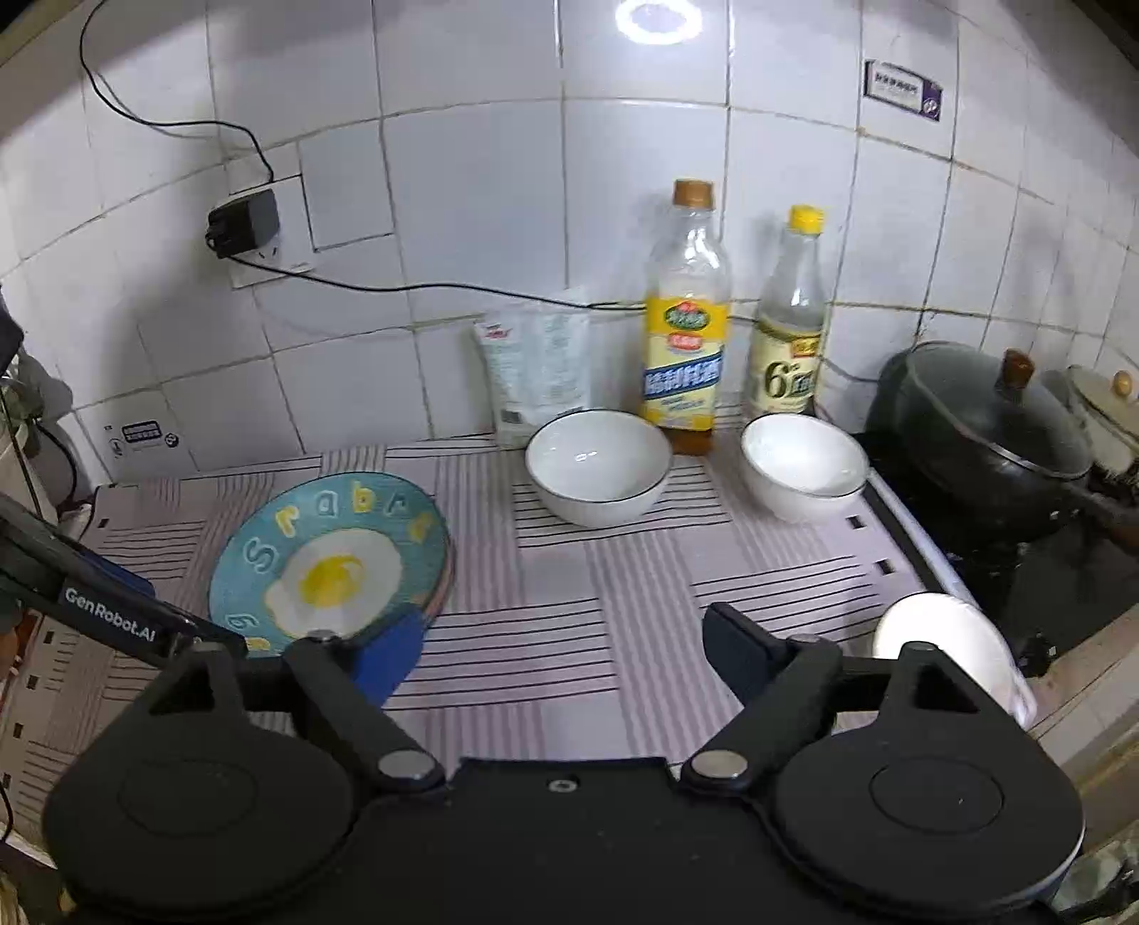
[request] Can I get the width of the smaller bowl seen at (599,467), in millimetres?
[reply] roughly 117mm
[request] What distance is the smaller bowl seen at (599,467) from the camera at, in millimetres?
[reply] 474mm.
